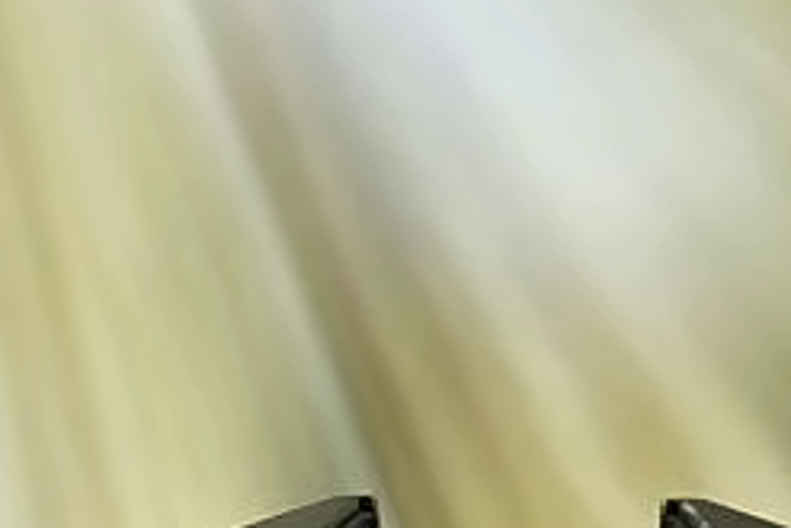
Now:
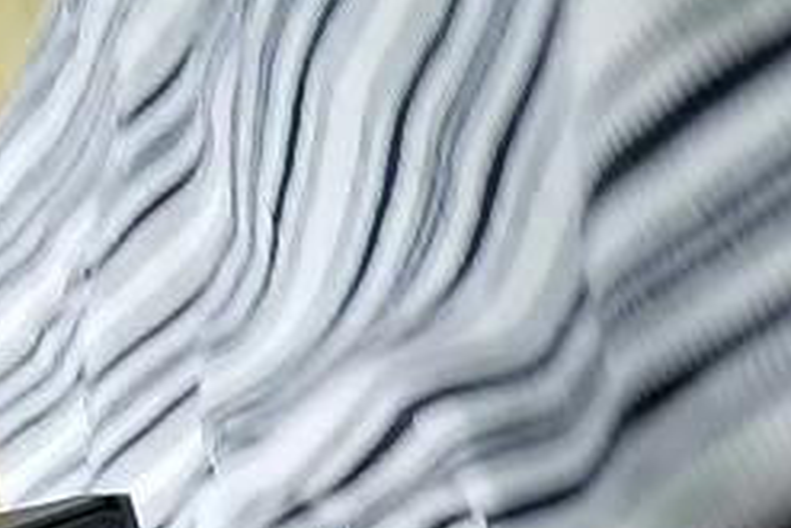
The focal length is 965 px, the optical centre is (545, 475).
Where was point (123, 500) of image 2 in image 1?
moved
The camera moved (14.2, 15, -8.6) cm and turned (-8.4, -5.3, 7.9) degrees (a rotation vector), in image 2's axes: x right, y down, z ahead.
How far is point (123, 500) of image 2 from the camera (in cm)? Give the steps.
In image 1: it moved, so can't triangulate
Depth ≈ 9.5 cm
